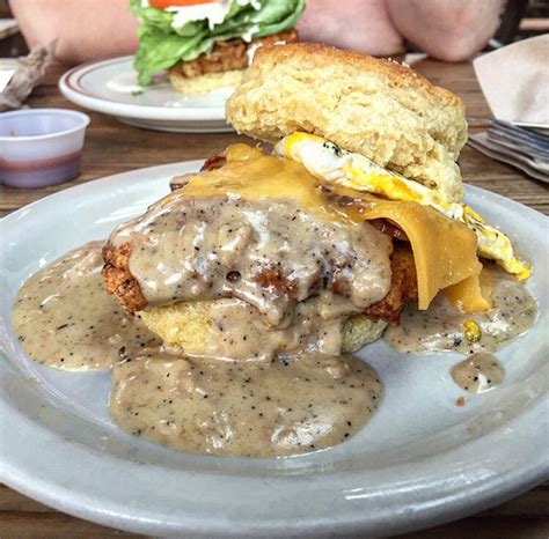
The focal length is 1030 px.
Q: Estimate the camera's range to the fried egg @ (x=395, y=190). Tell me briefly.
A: 38.1 cm or so.
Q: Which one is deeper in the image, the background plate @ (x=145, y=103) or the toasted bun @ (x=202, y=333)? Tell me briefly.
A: the background plate
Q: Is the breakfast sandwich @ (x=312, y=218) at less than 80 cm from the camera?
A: yes
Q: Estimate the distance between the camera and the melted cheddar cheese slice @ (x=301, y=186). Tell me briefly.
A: 37.8 cm or so.
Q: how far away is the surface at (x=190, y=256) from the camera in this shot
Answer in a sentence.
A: The depth is 36.4 cm.
